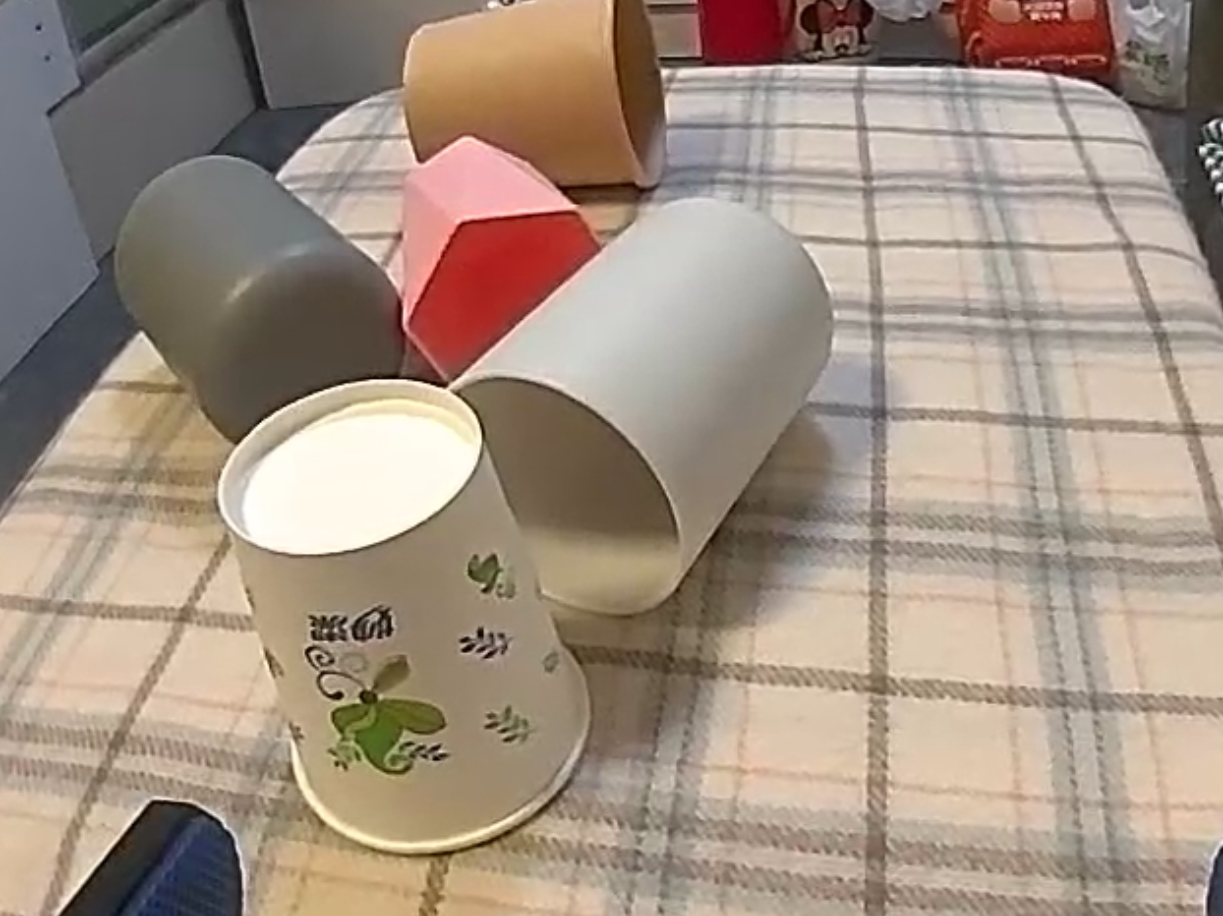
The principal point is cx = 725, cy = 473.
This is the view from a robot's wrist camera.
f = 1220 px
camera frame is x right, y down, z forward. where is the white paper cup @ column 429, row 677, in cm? (-5.8, 3.9, 22.5)
